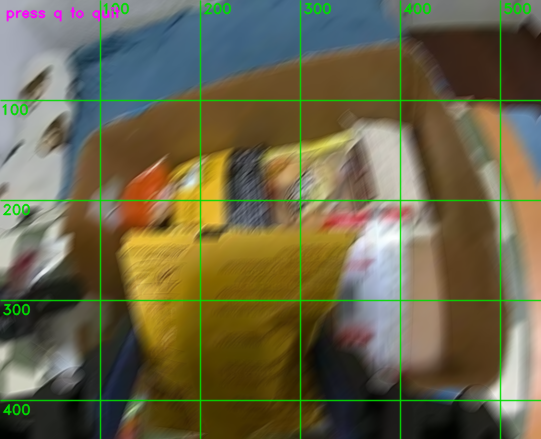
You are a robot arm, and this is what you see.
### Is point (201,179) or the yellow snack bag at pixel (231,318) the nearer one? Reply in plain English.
The yellow snack bag at pixel (231,318) is closest.

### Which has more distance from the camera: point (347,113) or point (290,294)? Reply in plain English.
That would be point (347,113).

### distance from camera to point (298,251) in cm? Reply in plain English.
I'd say 8.9 cm.

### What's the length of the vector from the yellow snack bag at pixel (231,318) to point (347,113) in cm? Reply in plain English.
They're about 25.9 cm apart.

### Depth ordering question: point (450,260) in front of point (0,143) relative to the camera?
yes

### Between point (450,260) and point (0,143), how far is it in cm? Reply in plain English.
146.0 cm or so.

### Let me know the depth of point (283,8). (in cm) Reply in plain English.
102.7 cm, roughly.

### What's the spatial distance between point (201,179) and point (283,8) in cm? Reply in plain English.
Straight line: 102.4 cm.

